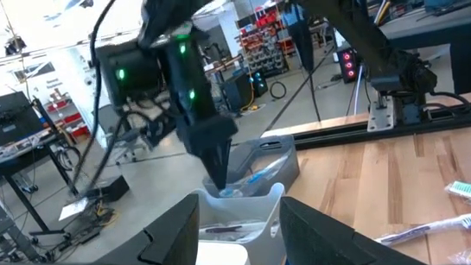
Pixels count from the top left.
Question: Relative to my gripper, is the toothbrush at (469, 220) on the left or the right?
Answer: Should be right.

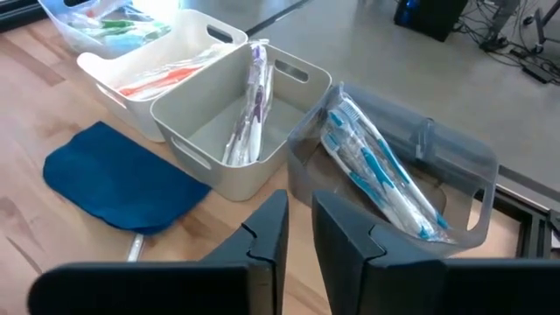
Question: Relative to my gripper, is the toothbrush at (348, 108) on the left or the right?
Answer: Should be right.

